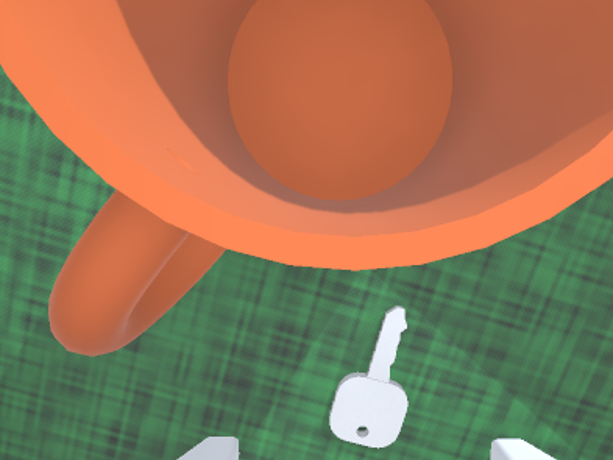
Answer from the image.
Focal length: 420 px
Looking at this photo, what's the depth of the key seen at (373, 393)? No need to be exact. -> 13 centimeters
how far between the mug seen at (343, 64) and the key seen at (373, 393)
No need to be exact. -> 10 centimeters
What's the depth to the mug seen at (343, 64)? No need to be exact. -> 12 centimeters
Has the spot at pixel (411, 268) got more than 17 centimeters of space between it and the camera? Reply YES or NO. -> NO
